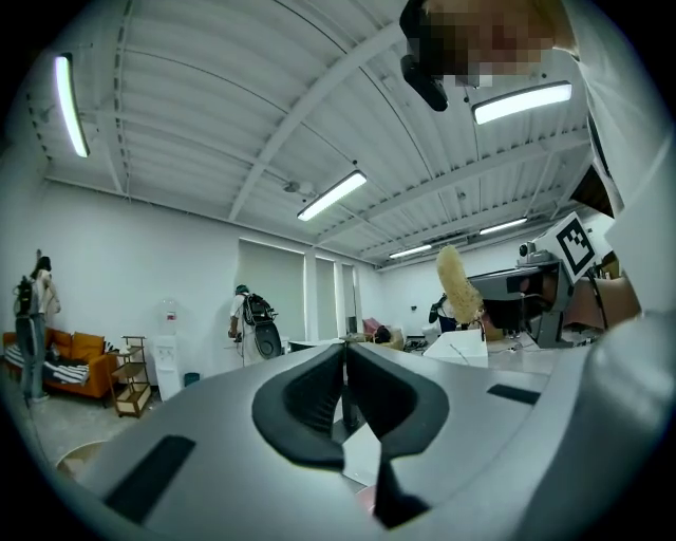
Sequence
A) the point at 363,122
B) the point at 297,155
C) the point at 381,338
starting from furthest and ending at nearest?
the point at 381,338, the point at 297,155, the point at 363,122

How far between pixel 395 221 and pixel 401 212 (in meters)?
0.311

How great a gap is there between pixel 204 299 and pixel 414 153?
11.340 ft

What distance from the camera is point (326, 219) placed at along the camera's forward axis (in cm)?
296.7

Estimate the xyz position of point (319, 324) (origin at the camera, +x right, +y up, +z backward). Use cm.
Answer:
(-48.8, -132.9, -353.9)

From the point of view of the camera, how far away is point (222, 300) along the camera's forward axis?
2.111 metres

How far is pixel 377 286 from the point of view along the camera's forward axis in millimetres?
5415

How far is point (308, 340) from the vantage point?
3195 mm

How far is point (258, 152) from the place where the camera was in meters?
1.407

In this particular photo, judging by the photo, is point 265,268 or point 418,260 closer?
point 265,268

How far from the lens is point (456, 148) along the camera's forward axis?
4.696 ft

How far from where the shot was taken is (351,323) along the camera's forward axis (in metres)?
4.339

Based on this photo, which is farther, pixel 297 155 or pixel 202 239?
pixel 202 239

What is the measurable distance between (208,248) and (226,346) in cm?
150.6

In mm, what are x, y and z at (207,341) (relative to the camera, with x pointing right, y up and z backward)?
(-1919, -1073, -1774)

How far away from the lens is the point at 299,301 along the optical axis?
3347mm

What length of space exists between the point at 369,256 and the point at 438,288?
236.4cm
